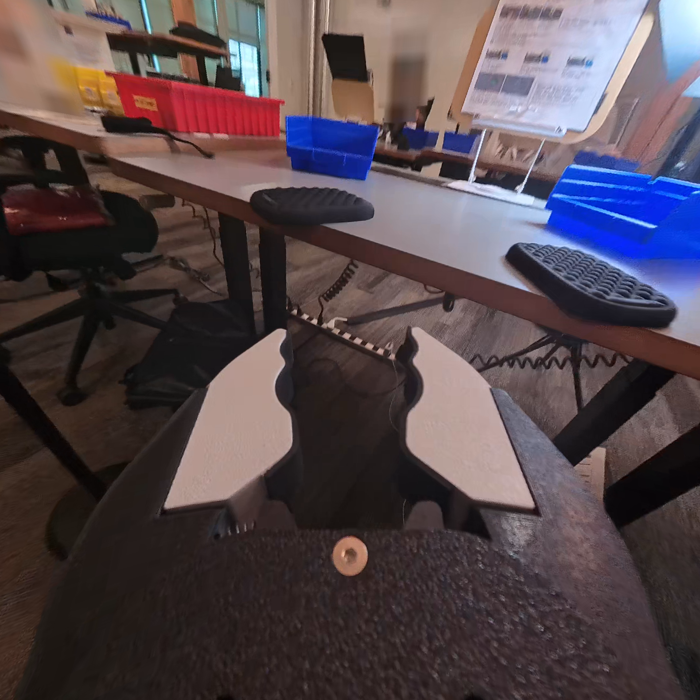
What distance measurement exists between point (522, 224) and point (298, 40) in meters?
6.000

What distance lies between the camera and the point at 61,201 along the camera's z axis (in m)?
0.879

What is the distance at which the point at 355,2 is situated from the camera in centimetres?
403.0

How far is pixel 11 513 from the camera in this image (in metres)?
0.735

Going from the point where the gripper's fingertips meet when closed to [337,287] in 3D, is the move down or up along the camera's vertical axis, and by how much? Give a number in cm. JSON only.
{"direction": "up", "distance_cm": 27.1}

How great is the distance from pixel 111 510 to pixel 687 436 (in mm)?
1004

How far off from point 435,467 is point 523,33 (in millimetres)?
1018

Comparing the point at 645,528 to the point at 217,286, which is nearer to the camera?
the point at 645,528

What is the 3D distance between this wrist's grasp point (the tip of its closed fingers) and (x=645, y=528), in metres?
1.312

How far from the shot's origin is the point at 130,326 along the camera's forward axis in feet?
4.370

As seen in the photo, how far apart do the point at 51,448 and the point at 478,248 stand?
2.807ft

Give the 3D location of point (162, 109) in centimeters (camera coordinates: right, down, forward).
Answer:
(-48.5, -61.9, 75.7)

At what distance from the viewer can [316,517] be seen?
0.821 meters

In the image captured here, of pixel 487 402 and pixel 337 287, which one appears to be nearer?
pixel 487 402

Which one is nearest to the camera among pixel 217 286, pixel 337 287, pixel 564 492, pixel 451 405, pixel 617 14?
pixel 564 492

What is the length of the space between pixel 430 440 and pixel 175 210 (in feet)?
10.583

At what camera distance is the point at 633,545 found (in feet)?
2.831

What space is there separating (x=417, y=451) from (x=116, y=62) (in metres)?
7.108

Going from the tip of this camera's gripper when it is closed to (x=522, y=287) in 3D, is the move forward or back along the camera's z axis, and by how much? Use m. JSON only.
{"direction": "forward", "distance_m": 0.184}

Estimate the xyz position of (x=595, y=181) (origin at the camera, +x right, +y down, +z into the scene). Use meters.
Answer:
(0.499, -0.343, 0.597)

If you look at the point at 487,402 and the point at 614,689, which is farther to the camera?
the point at 487,402

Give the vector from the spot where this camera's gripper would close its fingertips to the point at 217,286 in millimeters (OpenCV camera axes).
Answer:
(-767, -360, 1556)

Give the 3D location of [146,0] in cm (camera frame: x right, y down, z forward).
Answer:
(-316.9, -543.5, 456.2)

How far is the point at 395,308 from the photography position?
68.46 inches

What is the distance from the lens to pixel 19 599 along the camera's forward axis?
24.44 inches

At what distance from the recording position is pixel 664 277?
0.420m

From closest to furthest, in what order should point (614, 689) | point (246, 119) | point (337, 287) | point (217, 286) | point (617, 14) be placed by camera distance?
point (614, 689) → point (617, 14) → point (246, 119) → point (337, 287) → point (217, 286)
